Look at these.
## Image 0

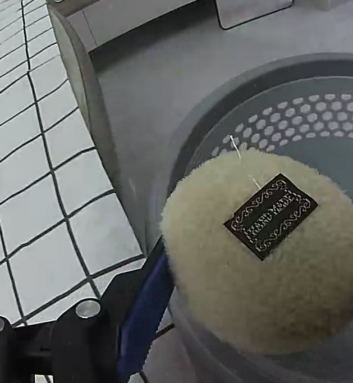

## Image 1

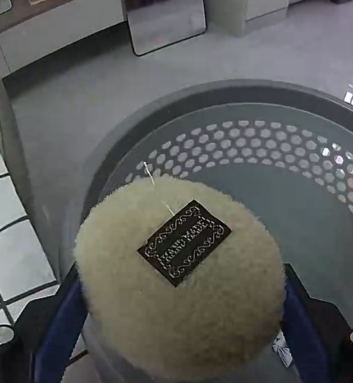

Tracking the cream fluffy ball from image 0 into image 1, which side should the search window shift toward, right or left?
left
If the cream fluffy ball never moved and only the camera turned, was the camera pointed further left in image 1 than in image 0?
no
